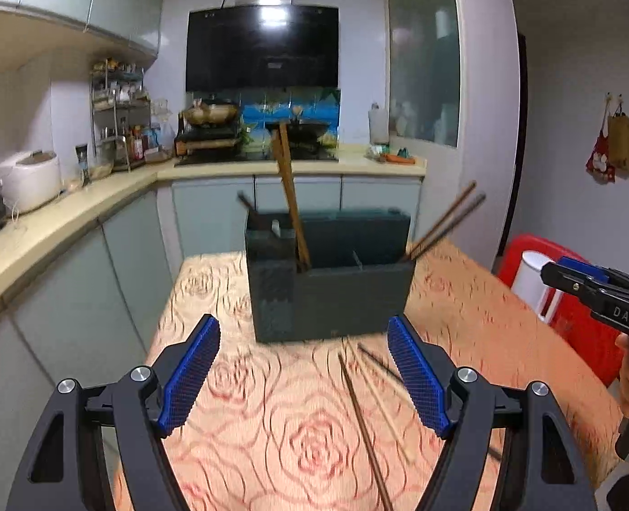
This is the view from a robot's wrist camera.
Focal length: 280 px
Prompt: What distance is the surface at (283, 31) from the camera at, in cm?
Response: 115 centimetres

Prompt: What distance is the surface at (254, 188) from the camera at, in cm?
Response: 112 centimetres

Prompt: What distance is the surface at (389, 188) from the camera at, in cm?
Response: 119 centimetres

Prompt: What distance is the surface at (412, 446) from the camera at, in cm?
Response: 23 centimetres

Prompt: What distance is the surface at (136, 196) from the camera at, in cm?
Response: 88 centimetres

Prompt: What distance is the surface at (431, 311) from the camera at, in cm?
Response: 43 centimetres

